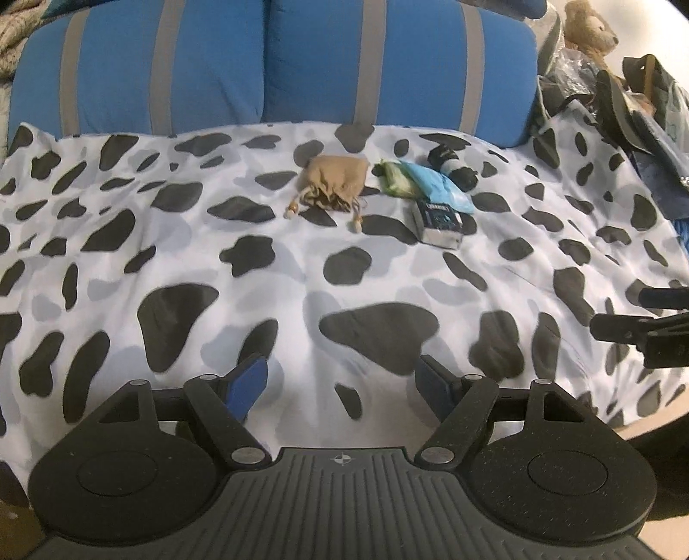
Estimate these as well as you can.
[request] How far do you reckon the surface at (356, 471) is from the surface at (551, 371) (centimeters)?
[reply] 31.2
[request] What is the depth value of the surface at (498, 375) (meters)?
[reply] 0.266
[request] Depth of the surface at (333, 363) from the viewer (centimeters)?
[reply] 25.4
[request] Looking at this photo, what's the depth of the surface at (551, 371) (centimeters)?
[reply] 27.5
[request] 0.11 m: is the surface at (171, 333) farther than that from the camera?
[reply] yes
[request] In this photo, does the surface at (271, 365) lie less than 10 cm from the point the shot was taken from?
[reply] no
